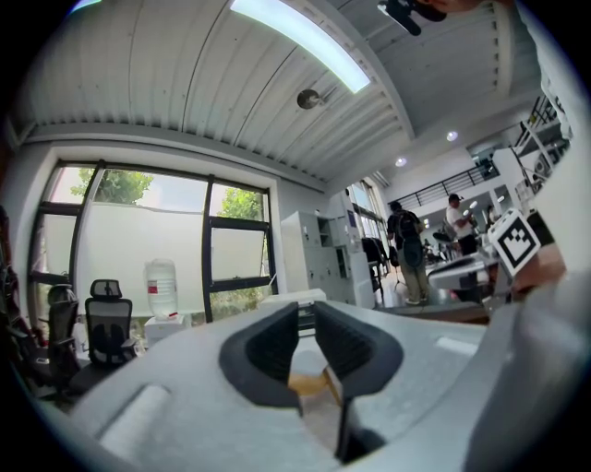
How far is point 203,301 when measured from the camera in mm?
1243

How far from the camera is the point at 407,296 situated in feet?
6.805

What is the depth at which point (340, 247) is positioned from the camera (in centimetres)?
185.8

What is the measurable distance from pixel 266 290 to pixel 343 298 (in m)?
1.084

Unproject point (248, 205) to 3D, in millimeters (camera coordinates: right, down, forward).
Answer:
(-826, -461, 2036)

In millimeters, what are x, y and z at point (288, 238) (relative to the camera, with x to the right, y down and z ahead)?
(-174, 42, 1724)

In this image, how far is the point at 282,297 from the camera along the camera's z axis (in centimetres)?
91.7

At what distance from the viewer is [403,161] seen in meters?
5.156

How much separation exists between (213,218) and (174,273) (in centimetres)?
86.5

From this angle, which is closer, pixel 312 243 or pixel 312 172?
pixel 312 243

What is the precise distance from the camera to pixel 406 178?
18.708ft

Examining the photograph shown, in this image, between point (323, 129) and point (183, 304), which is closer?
point (183, 304)

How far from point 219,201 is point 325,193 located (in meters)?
1.996

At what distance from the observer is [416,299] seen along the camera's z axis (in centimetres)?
172.0

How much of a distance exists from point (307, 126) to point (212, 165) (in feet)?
4.315

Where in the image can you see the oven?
(291, 298)

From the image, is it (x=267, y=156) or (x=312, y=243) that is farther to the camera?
(x=267, y=156)

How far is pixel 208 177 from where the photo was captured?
1.639m
